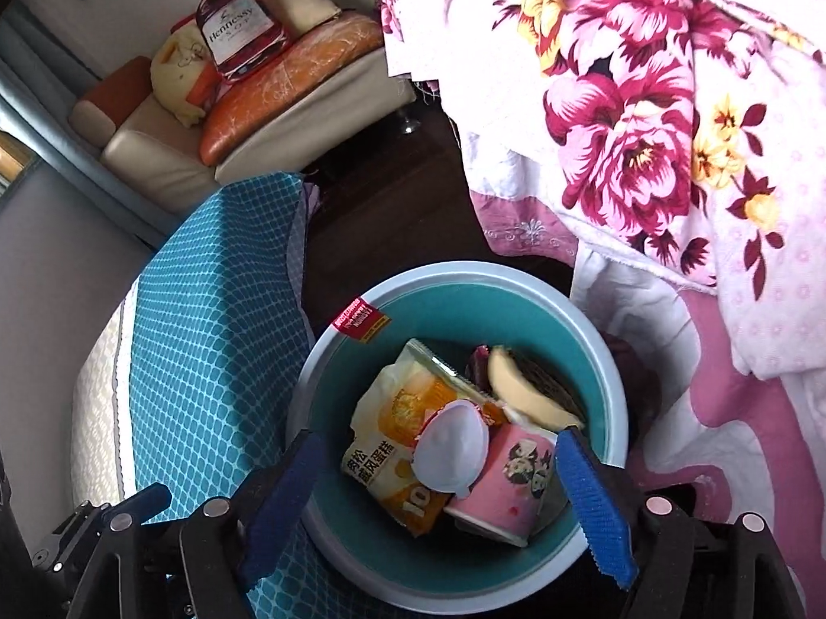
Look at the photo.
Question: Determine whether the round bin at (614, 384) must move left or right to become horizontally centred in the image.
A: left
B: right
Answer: A

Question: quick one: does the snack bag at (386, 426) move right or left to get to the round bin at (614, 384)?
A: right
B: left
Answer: A

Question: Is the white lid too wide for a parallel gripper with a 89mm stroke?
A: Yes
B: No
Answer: B

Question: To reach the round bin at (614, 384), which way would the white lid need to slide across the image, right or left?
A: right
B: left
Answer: A

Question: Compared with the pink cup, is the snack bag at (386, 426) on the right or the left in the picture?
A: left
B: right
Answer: A

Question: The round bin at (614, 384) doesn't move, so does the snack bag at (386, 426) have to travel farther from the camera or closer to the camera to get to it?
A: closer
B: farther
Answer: A

